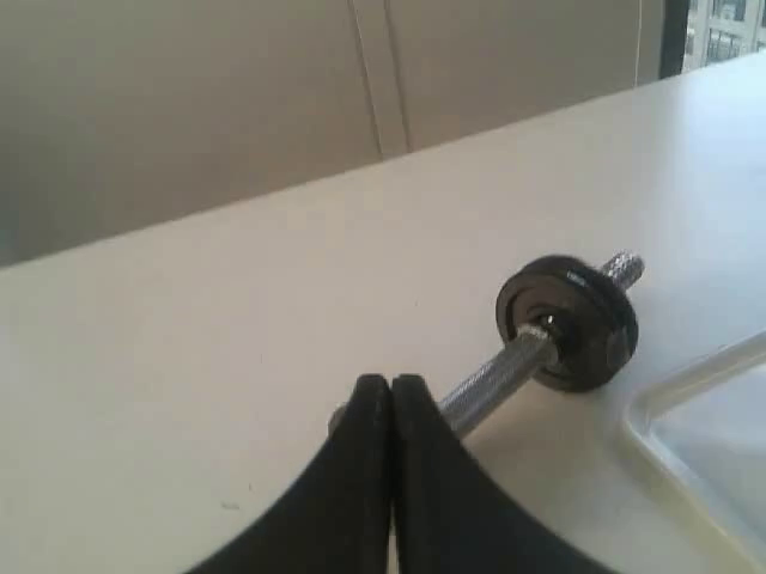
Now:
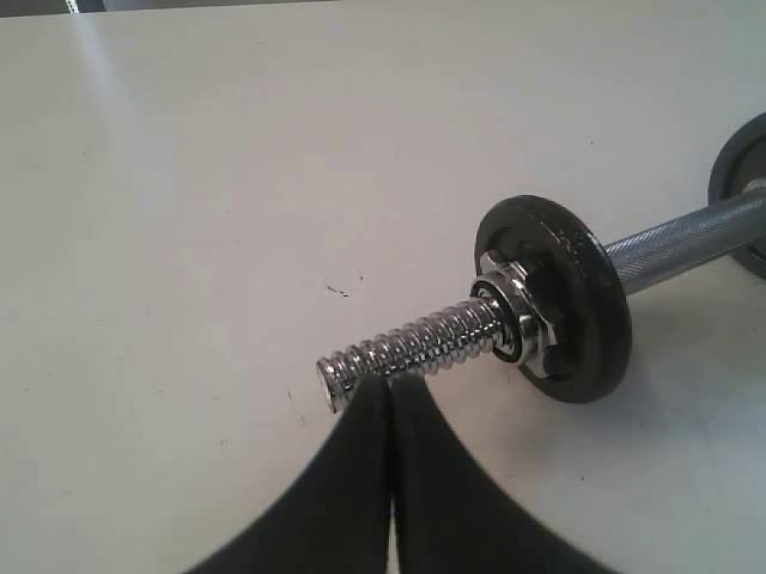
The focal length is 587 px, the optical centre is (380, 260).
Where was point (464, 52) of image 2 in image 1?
[302, 239]
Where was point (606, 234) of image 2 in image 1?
[439, 388]
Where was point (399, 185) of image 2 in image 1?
[269, 389]
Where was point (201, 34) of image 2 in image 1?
[61, 278]
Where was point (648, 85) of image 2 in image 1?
[449, 236]
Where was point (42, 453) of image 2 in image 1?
out of view
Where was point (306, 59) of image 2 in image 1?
[166, 280]
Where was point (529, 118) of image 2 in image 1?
[364, 292]
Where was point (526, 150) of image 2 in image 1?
[366, 323]
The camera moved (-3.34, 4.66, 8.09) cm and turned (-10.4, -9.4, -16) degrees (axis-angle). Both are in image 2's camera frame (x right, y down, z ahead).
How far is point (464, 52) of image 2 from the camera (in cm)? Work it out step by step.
Same point in image 1: (302, 239)
Lens distortion: small
With the camera's turn undone = (302, 239) rotated by (10.4, 9.4, 16) degrees = (421, 124)
Shift in y = 124 - 52 = 72 px
Pixels from centre = 124 - 260 = -136 px
Depth = (focal length * move down - pixels from centre * move ahead) / shift = (587 * 4.66 - (-136) * 8.09) / 72 = (2735.42 - (-1100.24)) / 72 = 3835.66 / 72 = 53.3 cm
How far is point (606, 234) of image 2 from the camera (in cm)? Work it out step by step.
Same point in image 1: (439, 388)
Lens distortion: small
With the camera's turn undone = (439, 388) rotated by (10.4, 9.4, 16) degrees = (512, 307)
Shift in x = 512 - 606 = -94 px
Pixels from centre = 512 - 380 = 132 px
Depth = (focal length * move right - pixels from centre * move ahead) / shift = (587 * (-3.34) - 132 * 8.09) / (-94) = (-1960.58 - 1067.88) / (-94) = -3028.46 / (-94) = 32.2 cm
